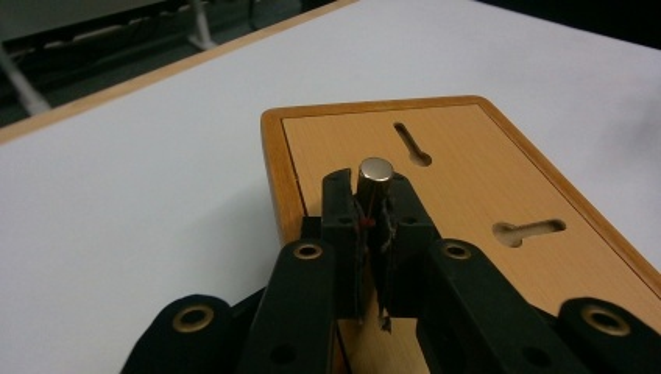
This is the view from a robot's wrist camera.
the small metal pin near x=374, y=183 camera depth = 8.8 centimeters
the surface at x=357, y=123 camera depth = 15.6 centimeters
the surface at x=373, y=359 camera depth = 8.1 centimeters
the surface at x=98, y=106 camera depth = 28.3 centimeters
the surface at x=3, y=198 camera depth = 21.2 centimeters
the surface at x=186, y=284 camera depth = 17.6 centimeters
